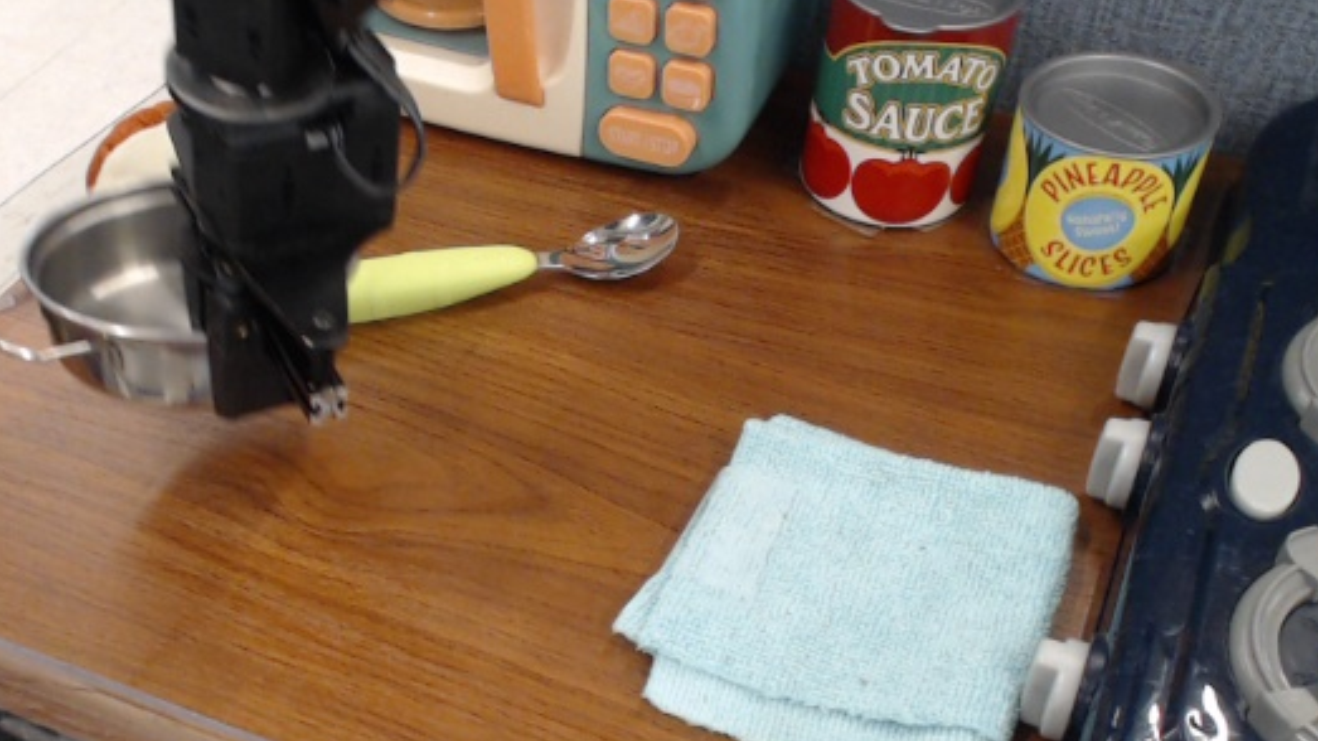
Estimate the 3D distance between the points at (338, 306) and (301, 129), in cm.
4.3
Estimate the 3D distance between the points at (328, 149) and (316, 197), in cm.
1.4
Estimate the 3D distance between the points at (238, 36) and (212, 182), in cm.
4.6
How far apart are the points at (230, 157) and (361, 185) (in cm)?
3.8
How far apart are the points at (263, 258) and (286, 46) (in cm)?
6.0
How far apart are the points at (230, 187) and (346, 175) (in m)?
0.031
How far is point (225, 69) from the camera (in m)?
0.356
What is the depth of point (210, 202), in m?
0.390
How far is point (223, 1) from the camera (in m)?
0.342
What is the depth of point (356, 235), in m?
0.400
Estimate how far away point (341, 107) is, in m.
0.371
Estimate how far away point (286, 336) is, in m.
0.398
